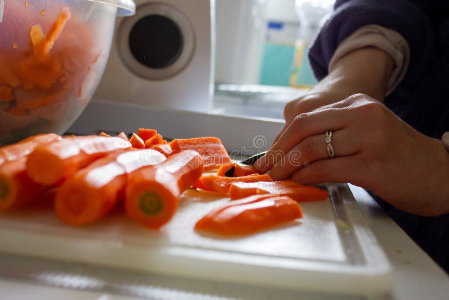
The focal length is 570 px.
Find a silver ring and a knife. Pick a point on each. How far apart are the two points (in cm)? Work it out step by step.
Silver ring: at (329, 144), depth ≈ 42.5 cm
Knife: at (245, 162), depth ≈ 47.8 cm
Offset across the image ≈ 6.2 cm
Depth offset = 47.8 - 42.5 = 5.3 cm
Straight-line distance = sqrt(offset across the image^2 + depth offset^2) = sqrt(6.2^2 + 5.3^2) = 8.2 cm
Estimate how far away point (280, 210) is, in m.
0.36
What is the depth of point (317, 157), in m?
0.43
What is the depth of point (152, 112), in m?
0.64
